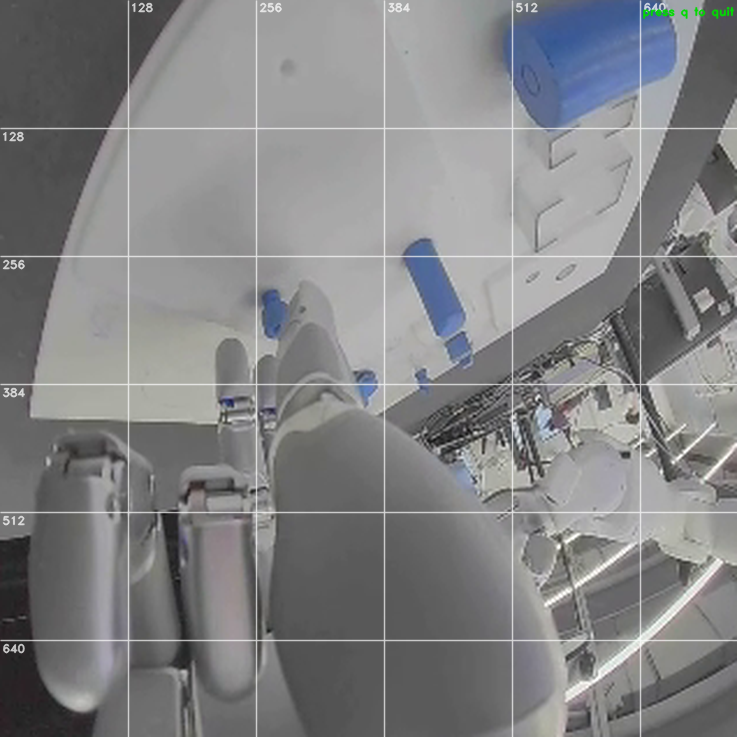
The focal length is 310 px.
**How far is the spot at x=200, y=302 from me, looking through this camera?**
13.6 centimetres

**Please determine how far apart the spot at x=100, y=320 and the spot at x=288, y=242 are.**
8.9 centimetres

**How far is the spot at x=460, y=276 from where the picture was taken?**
22.0 centimetres

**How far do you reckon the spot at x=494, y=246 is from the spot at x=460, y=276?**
3.0 centimetres

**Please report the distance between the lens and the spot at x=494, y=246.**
20.4 centimetres

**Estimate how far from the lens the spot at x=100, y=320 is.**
10.8 centimetres

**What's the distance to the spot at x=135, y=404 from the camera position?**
16.6 centimetres

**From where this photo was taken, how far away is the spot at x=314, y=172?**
11.3 centimetres

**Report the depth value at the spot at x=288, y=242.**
13.5 centimetres

